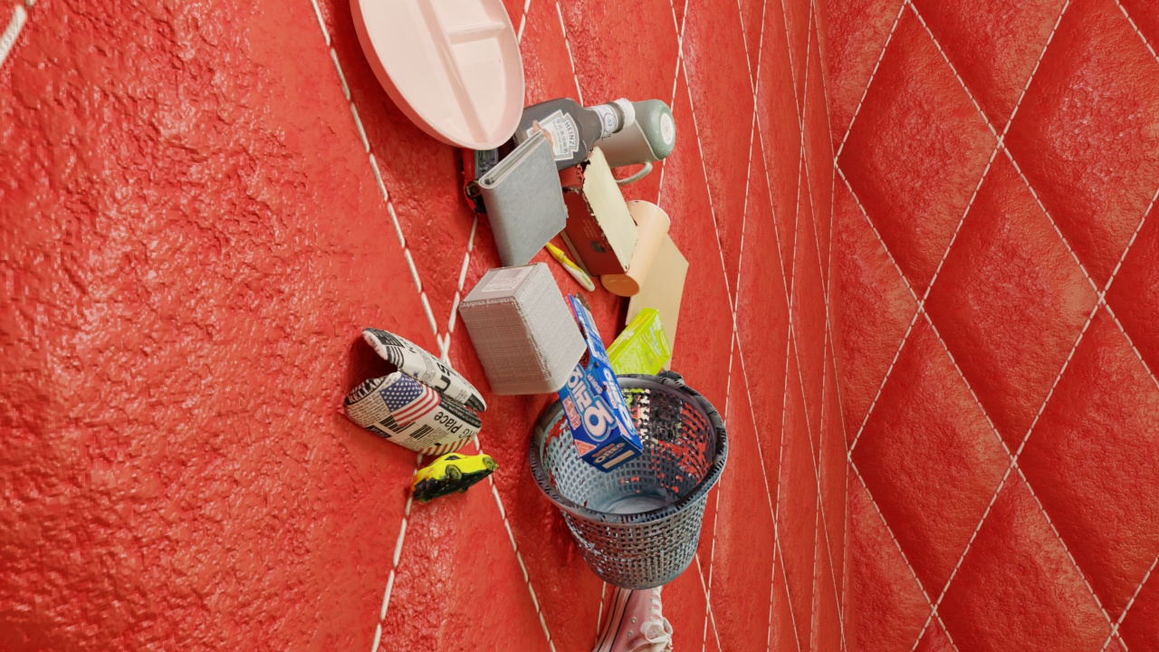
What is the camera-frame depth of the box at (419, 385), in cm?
75.4
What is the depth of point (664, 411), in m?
1.21
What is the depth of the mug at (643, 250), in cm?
117.2
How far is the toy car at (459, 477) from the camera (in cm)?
80.1
